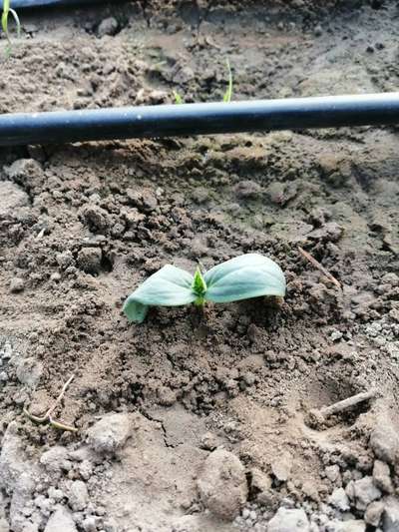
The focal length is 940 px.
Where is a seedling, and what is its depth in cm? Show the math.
Location: (207, 285)
Edges: (126, 301), (281, 271)
Apparent size = √((281 − 126)² + (301 − 271)²) = 158 px
Actual size ≈ 6.5 cm
Depth = focal length × actual size / apparent size = 940 × 6.5 / 158 = 38.7 cm
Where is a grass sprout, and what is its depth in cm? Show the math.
Location: (229, 85)
Edges: (227, 58), (227, 103)
Apparent size = 103 − 58 = 45 px
Actual size ≈ 2.3 cm
Depth = focal length × actual size / apparent size = 940 × 2.3 / 45 = 48.0 cm
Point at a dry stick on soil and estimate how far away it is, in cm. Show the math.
Location: (342, 405)
Edges: (312, 417), (377, 391)
Apparent size = √((377 − 312)² + (417 − 391)²) = 70 px
Actual size ≈ 2.7 cm
Depth = focal length × actual size / apparent size = 940 × 2.7 / 70 = 36.3 cm
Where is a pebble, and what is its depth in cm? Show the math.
Location: (222, 484)
Edges: (218, 449), (227, 519)
Apparent size = √((227 − 218)² + (519 − 449)²) = 71 px
Actual size ≈ 2.6 cm
Depth = focal length × actual size / apparent size = 940 × 2.6 / 71 = 34.4 cm
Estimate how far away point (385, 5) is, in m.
0.533
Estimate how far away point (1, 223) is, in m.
0.430
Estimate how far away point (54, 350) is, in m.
0.386
